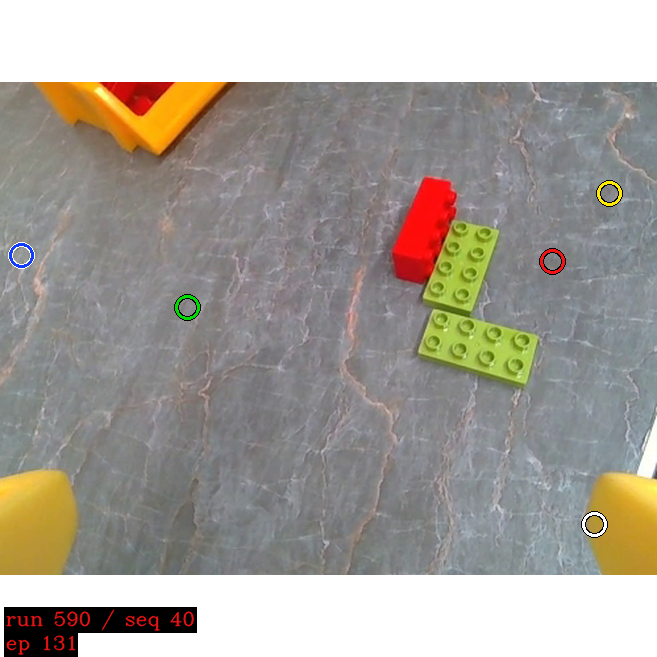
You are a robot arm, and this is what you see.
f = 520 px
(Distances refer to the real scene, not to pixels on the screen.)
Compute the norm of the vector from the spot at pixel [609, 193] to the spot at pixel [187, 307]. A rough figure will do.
about 30 centimetres

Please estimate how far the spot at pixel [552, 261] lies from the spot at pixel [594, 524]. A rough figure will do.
about 27 centimetres

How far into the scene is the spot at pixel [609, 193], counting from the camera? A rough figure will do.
about 35 centimetres

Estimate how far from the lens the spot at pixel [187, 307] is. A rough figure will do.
about 37 centimetres

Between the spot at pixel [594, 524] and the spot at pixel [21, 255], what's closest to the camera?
the spot at pixel [594, 524]

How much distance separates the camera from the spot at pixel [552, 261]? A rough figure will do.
about 33 centimetres

